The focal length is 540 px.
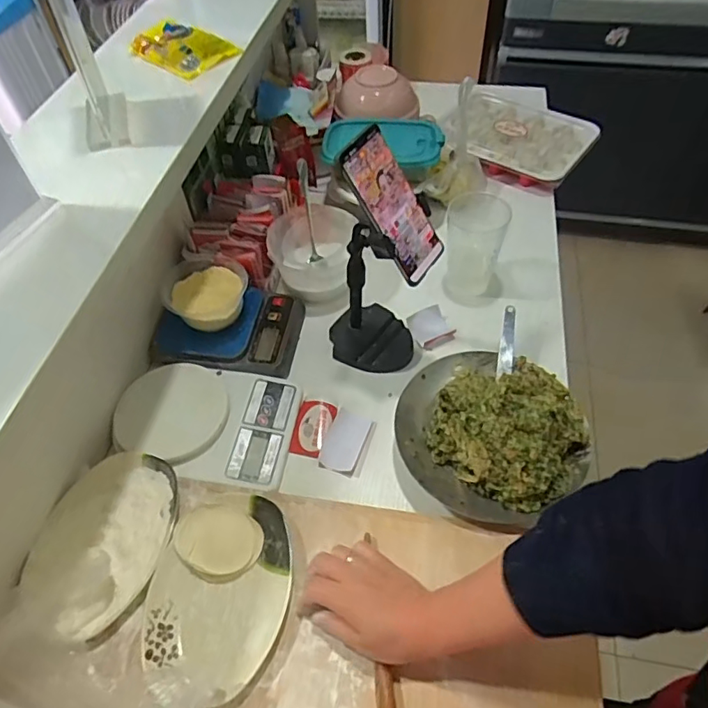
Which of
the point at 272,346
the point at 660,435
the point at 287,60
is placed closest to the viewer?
the point at 272,346

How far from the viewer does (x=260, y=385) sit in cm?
71.9

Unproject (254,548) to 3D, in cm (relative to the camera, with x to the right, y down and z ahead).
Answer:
(-10.5, 20.7, 57.3)

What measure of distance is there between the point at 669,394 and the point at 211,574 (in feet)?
5.099

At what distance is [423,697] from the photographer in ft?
1.624

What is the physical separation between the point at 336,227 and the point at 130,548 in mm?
547

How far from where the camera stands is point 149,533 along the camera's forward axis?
0.584m

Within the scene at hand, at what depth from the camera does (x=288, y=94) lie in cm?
104.1

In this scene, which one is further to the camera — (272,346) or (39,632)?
(272,346)

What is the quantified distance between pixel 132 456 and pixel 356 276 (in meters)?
0.350

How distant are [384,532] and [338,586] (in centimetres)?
9.2

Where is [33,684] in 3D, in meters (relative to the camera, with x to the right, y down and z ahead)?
(-0.276, 0.284, 0.464)

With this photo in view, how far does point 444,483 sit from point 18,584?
17.59 inches

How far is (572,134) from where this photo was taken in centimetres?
104.9

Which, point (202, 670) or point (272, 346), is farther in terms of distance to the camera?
point (272, 346)

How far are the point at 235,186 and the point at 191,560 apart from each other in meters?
0.604

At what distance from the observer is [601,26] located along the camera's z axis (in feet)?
4.779

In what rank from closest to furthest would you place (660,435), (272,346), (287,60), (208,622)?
(208,622) → (272,346) → (287,60) → (660,435)

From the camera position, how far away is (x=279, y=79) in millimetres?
1105

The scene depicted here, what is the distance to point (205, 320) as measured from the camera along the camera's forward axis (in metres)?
0.720

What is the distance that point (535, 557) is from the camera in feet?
1.318

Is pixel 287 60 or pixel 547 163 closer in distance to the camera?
pixel 547 163

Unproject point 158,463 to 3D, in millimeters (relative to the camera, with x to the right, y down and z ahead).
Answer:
(-229, 128, 631)
